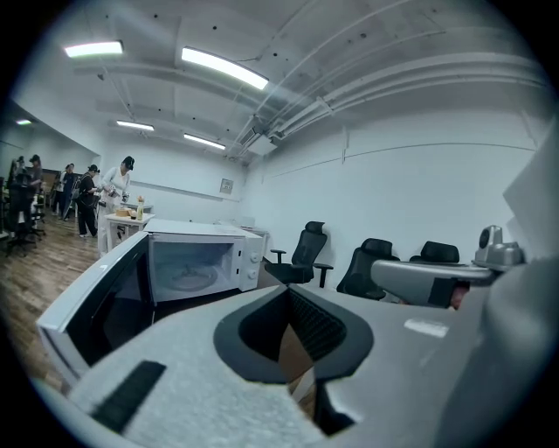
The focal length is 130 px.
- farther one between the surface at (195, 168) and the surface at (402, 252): the surface at (195, 168)
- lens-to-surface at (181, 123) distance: 8.8 ft
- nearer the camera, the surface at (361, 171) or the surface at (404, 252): the surface at (404, 252)
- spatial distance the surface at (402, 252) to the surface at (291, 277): 4.0 ft
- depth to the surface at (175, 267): 1.6 ft
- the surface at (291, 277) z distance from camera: 4.7 ft
